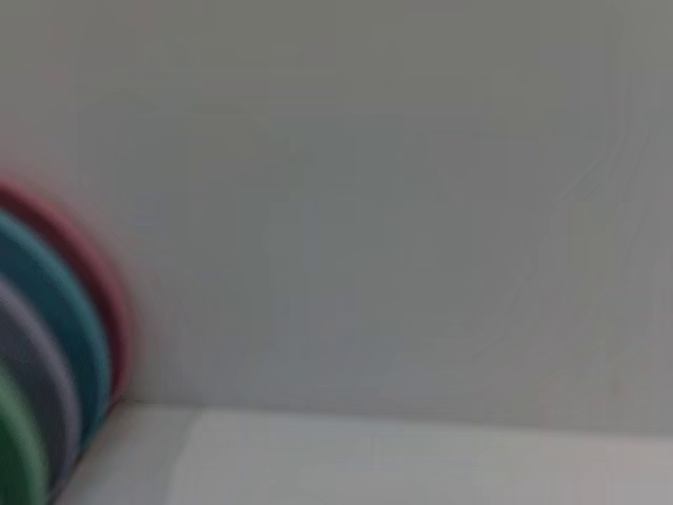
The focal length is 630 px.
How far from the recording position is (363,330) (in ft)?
1.30

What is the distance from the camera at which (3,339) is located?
0.32 m

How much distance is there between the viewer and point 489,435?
0.42 m

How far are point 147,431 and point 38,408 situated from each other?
11.2 centimetres

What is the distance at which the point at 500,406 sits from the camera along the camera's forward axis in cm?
41.6

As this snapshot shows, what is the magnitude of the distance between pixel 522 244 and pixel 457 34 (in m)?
0.12

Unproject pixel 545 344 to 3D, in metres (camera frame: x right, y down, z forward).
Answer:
(0.123, 0.055, 0.391)

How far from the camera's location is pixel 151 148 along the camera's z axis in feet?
1.14

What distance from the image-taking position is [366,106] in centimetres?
32.4

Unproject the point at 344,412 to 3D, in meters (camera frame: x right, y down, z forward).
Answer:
(0.000, 0.107, 0.429)

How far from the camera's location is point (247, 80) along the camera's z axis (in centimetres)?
32.1

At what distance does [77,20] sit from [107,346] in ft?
0.61

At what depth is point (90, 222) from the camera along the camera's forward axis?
37.3cm

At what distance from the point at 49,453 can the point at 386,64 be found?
268 millimetres

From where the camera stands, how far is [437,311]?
386 millimetres

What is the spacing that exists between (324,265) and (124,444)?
0.18m

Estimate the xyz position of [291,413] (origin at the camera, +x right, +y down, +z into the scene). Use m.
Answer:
(-0.036, 0.110, 0.439)
